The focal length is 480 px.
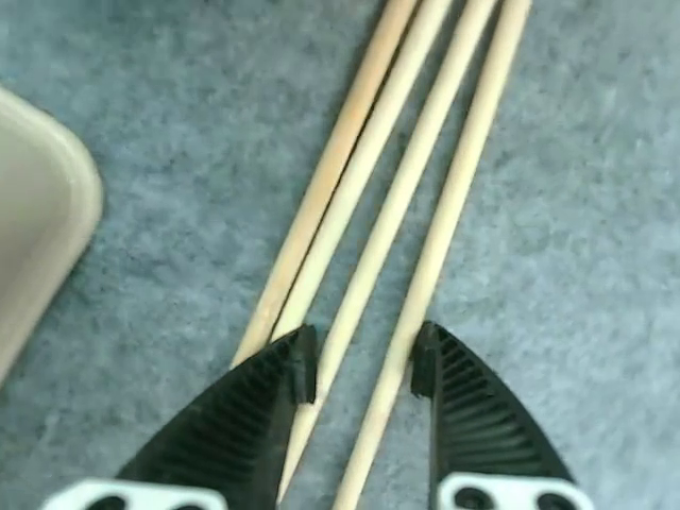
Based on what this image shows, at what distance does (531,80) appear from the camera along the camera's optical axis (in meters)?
0.116

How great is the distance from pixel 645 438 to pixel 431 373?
7.1 centimetres

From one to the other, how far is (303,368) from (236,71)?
0.070 metres

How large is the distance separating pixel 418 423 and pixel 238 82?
9.7 centimetres

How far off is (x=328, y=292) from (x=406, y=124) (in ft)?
0.150

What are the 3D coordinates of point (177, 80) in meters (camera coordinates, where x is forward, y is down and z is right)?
(0.112, -0.041, -0.041)

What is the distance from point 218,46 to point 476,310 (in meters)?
0.090

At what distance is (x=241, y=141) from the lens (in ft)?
0.378

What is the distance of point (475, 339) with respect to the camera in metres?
0.124

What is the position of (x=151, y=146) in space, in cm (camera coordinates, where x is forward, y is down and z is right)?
(11.4, -2.6, -4.8)

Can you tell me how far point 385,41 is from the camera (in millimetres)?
111

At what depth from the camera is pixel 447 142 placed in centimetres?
11.7

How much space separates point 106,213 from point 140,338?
0.032 metres

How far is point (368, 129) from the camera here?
0.114m

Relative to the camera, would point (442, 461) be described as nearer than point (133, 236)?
Yes

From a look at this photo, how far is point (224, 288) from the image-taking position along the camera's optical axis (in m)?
0.120

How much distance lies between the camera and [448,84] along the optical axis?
0.370 ft

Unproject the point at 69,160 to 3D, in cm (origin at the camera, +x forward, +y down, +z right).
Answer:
(11.1, -2.2, -6.5)

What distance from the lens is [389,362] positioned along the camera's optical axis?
0.403 ft

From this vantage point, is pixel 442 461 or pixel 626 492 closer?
pixel 442 461
